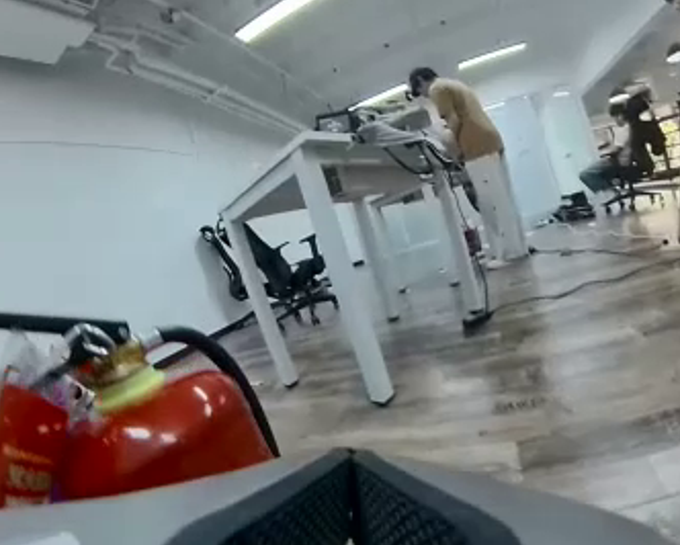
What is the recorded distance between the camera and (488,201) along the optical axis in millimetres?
1960

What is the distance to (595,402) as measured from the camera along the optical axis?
0.486 meters

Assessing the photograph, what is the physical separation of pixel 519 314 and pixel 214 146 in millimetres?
3919

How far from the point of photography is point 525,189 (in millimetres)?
5017

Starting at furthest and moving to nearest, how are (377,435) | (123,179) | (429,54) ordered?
(429,54)
(123,179)
(377,435)

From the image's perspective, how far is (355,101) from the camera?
5.363m

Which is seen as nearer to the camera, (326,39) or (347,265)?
(347,265)

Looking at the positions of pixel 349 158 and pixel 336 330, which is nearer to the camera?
pixel 349 158

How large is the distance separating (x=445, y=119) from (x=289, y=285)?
158.0 cm

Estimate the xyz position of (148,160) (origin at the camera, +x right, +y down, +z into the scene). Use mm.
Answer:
(-1942, -1156, 2825)

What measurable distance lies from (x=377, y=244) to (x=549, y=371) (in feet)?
3.621

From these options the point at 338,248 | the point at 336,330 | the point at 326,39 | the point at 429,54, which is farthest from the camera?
the point at 429,54

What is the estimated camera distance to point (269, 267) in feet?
7.277

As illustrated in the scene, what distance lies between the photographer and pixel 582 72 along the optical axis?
3997 millimetres

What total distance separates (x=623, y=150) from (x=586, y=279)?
244.7 centimetres

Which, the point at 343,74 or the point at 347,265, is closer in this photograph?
the point at 347,265

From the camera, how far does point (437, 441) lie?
22.95 inches

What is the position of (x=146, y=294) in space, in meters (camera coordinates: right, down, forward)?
(-1.716, 0.167, 2.503)

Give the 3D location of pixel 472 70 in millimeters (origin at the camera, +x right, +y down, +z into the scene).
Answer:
(2356, -3742, 4899)

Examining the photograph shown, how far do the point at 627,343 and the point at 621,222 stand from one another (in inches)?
90.11

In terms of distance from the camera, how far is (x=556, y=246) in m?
1.986

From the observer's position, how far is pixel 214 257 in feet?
10.883

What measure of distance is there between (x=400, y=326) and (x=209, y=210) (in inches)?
111.15
